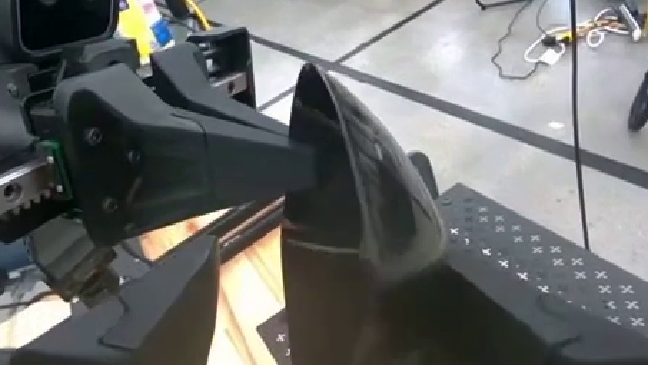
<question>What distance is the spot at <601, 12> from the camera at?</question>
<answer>Estimated at 2.439 metres.</answer>
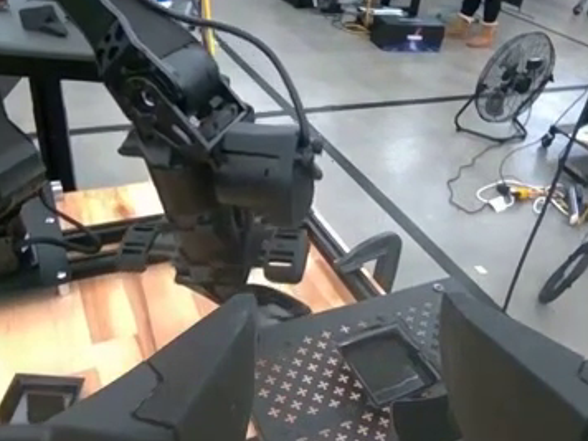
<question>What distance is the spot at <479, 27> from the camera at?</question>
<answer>Estimated at 4.630 metres.</answer>
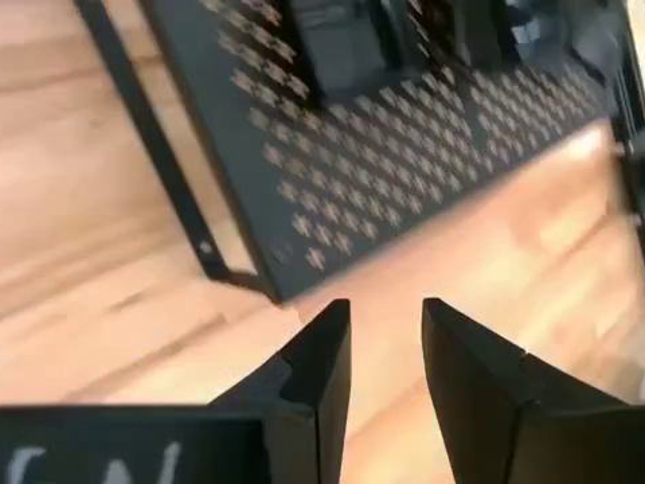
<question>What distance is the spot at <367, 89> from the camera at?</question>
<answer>Estimated at 0.191 metres.</answer>
